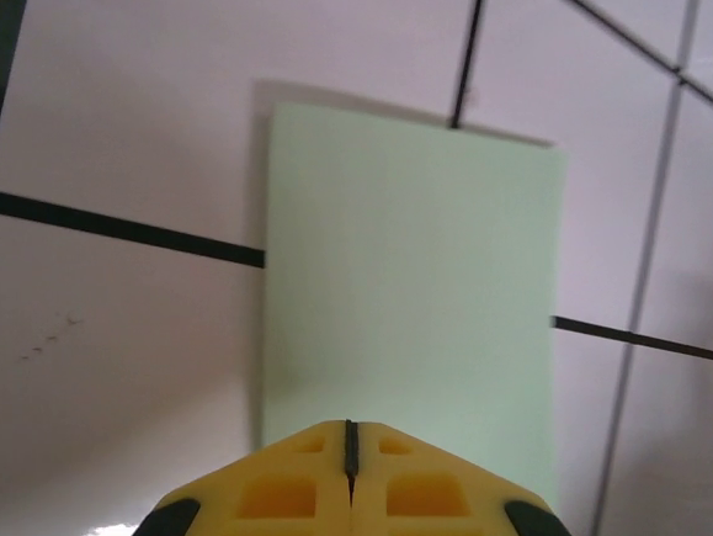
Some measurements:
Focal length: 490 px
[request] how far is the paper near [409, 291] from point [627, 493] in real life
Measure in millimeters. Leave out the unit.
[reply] 134
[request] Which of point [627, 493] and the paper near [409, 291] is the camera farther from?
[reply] point [627, 493]
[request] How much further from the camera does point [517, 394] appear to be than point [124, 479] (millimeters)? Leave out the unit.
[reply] 56
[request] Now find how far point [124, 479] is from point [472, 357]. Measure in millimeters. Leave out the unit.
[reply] 94
